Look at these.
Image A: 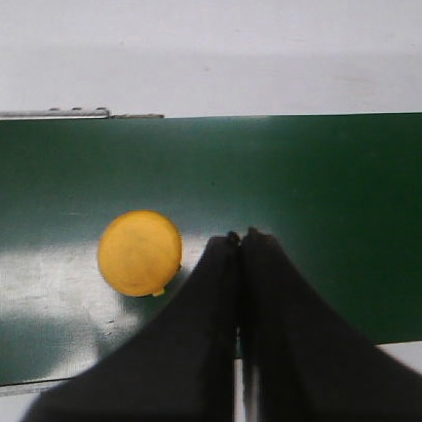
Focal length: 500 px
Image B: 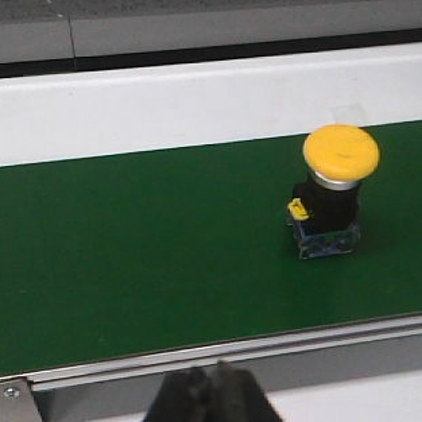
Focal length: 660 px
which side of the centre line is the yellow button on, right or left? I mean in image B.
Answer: right
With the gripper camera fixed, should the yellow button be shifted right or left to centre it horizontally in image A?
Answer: right
